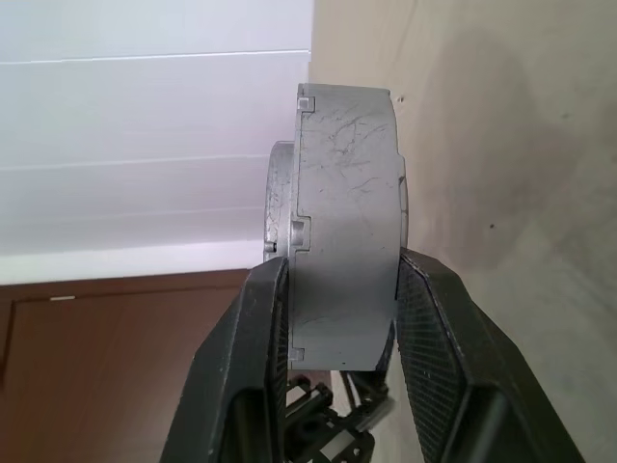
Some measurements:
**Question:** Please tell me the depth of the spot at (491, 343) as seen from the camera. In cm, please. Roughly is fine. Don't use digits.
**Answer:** six centimetres

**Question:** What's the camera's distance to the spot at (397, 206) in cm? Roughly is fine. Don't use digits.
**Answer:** nine centimetres

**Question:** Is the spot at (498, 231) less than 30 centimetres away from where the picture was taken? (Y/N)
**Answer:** Y

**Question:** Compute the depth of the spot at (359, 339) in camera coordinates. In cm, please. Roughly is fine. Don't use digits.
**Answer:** ten centimetres

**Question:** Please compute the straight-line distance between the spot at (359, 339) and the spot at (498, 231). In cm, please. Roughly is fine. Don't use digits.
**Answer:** ten centimetres

